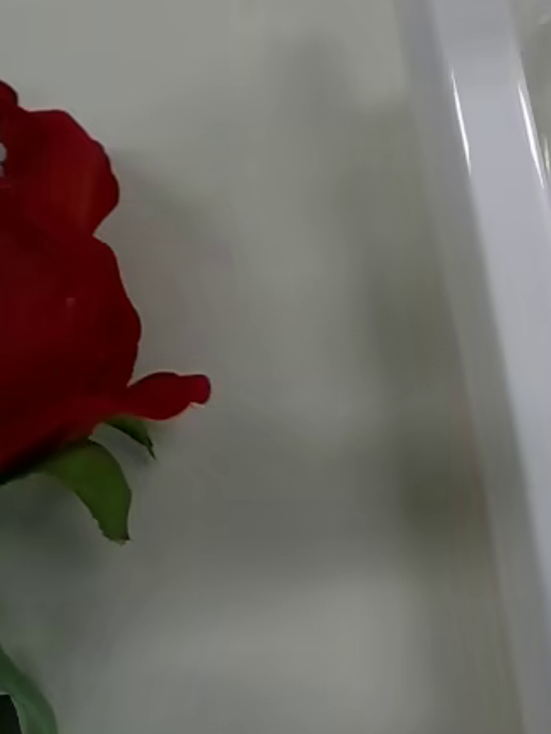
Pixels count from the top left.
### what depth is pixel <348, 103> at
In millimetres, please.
136 millimetres

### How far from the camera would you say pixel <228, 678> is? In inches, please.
5.4 inches

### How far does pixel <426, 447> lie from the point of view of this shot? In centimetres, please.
13.4 centimetres

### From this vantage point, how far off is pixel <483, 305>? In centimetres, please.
12.8 centimetres

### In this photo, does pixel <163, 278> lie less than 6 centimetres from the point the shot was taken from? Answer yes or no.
no

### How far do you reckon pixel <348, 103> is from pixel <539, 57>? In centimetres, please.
3.9 centimetres

